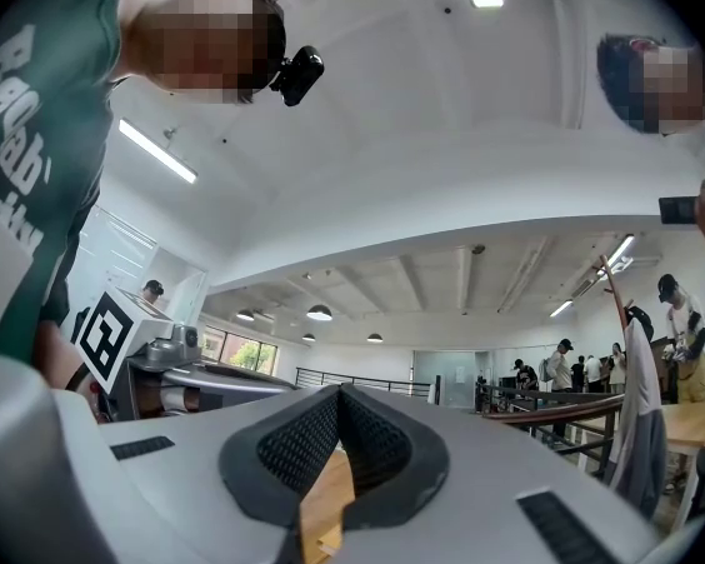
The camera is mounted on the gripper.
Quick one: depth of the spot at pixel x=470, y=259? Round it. 11 ft or so.
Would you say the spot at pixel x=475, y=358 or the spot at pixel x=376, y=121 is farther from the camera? The spot at pixel x=475, y=358 is the more distant one.
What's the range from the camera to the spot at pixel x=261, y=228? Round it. Approximately 9 ft.
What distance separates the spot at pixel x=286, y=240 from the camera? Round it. The spot at pixel x=286, y=240 sits about 7 ft away.
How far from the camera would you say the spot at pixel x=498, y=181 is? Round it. That's 4 ft.
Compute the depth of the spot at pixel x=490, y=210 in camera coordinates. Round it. Estimated at 4 ft.
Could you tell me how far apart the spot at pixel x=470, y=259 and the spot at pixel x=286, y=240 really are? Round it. It's about 11 ft.
